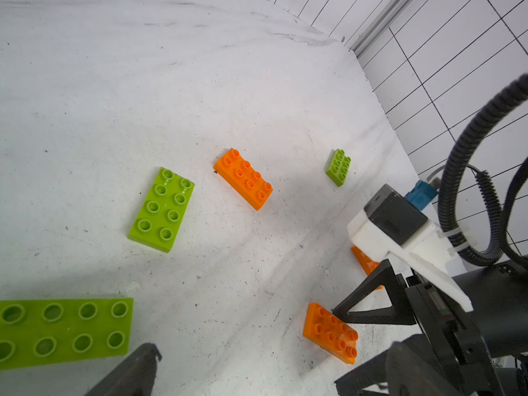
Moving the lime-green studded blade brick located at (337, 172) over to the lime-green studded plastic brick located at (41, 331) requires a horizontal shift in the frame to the left.
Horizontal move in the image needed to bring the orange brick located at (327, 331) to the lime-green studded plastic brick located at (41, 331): left.
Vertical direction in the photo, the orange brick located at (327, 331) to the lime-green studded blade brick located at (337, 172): up.
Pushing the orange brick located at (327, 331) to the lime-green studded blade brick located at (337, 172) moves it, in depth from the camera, farther
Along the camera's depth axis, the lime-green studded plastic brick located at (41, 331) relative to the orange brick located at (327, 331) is closer.
